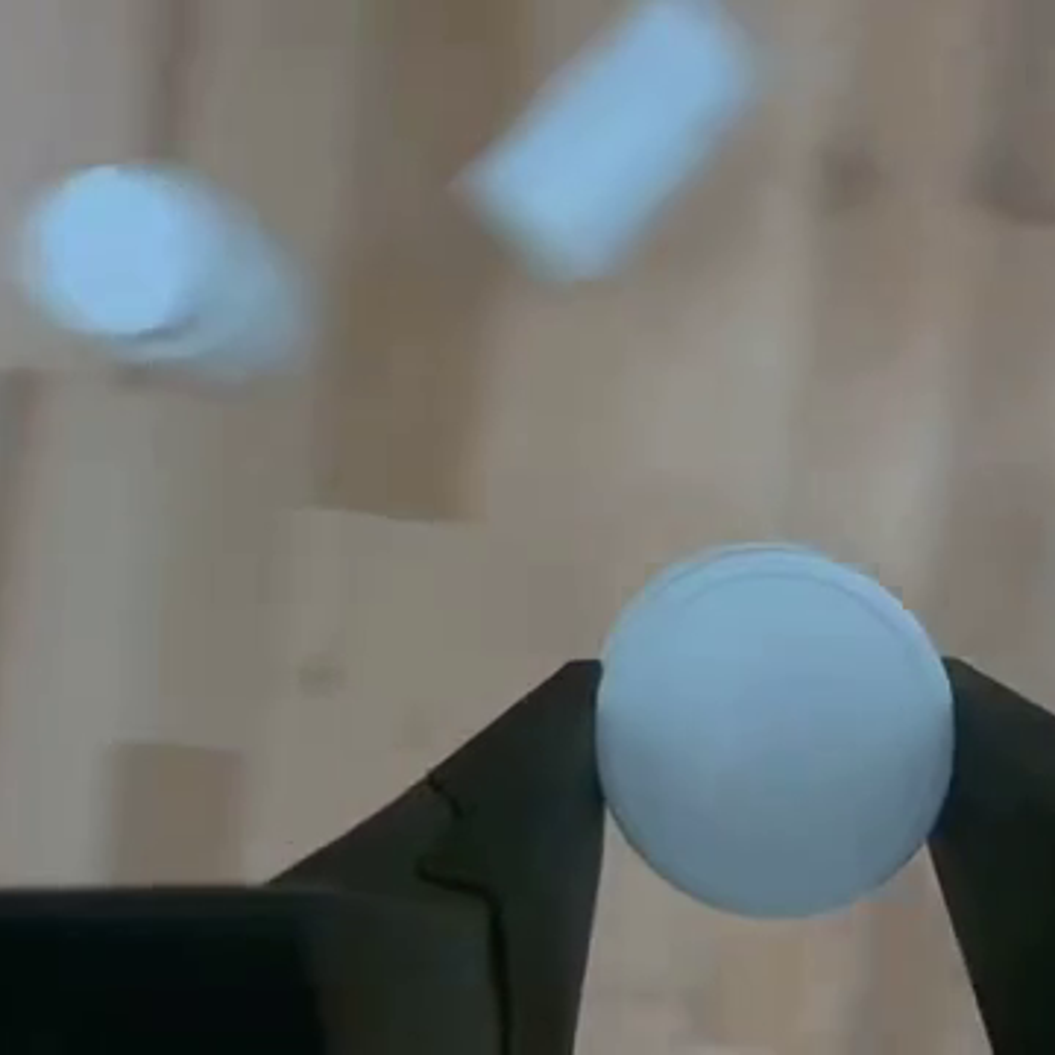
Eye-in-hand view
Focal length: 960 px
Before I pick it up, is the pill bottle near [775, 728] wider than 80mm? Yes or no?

No.

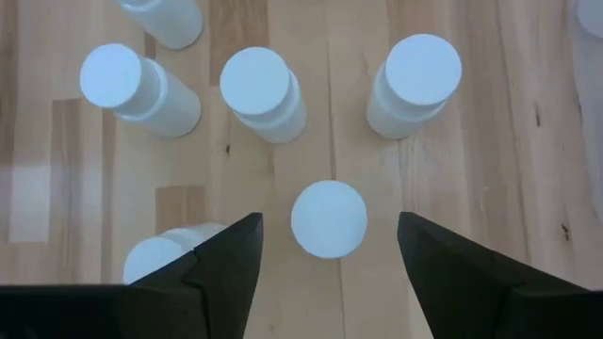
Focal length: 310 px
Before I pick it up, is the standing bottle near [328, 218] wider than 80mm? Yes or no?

No.

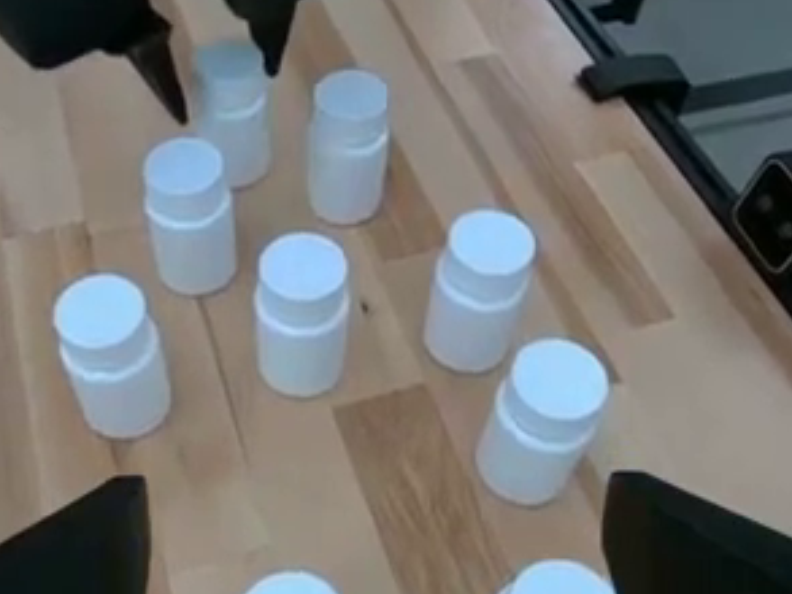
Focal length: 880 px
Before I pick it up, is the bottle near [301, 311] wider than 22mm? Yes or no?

Yes.

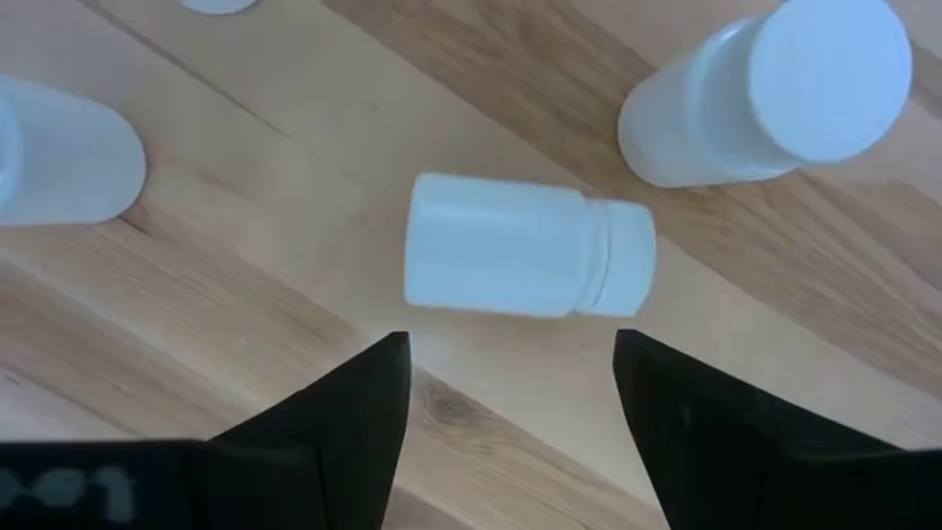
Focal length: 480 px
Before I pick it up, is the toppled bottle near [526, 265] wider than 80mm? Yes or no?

No.

